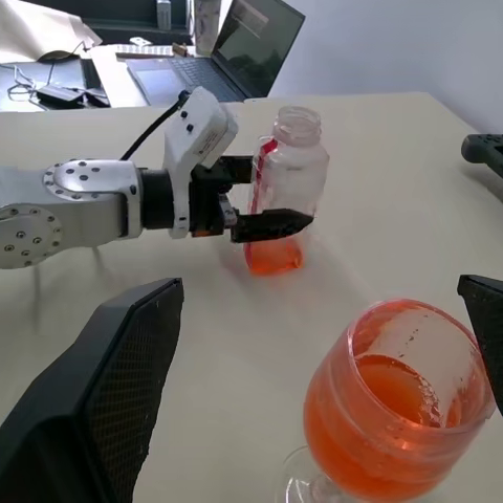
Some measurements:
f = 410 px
**Compute the real length of the little bright orange drink. [centimeters] Roughly is fine. Don't use digits.**
six centimetres

